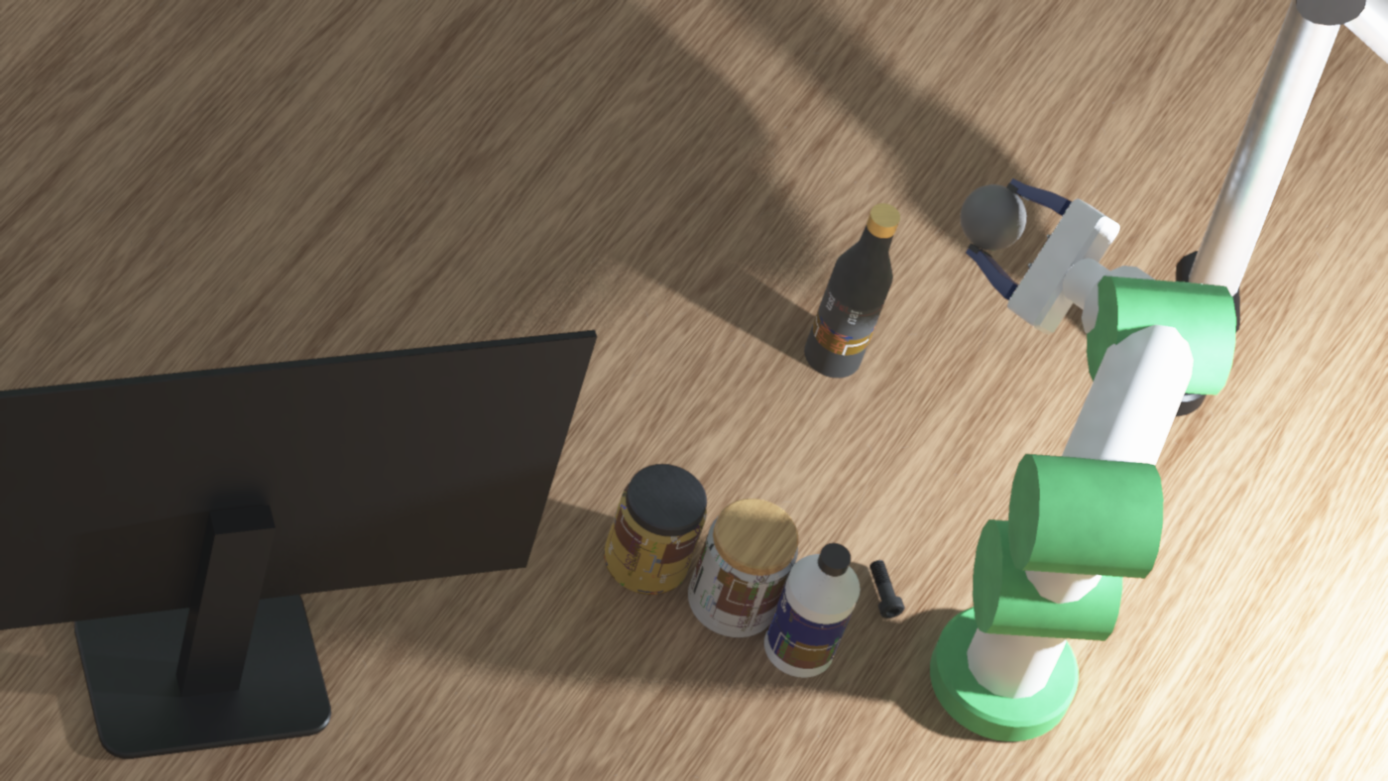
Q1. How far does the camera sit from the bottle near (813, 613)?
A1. 14.3 ft

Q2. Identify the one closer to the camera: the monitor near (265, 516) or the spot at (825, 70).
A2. the monitor near (265, 516)

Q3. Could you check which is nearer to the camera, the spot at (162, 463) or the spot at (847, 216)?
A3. the spot at (162, 463)

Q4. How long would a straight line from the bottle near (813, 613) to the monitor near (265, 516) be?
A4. 1.9 ft

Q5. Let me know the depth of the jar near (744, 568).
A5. 14.3 ft

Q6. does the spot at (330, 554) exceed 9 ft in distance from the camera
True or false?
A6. true

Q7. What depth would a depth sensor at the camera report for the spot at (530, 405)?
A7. 13.4 ft

